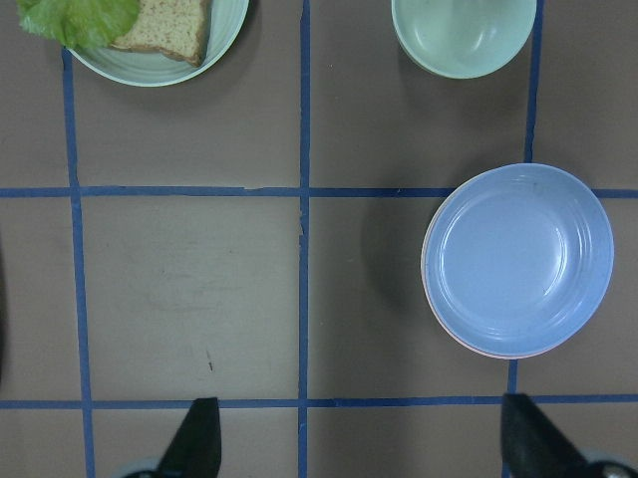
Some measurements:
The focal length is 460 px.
<question>So how far away from us is the surface at (388, 88) in this picture? In inches, please. Number only.</question>
<answer>19.2</answer>
<question>Tell me how far it is between the surface at (268, 421) and the surface at (556, 263). In inches, please. Number only.</question>
<answer>14.6</answer>
<question>Say the depth of the surface at (268, 421). In inches, please. Number only.</question>
<answer>20.9</answer>
<question>please estimate depth for the surface at (374, 315)
In inches, please. Number only.</question>
<answer>20.4</answer>
<question>Estimate the camera's range to the surface at (173, 411). In inches, please. Number only.</question>
<answer>20.6</answer>
<question>Quick check: how far is the surface at (404, 147) from the surface at (374, 315)? In inches, please. Number only.</question>
<answer>7.4</answer>
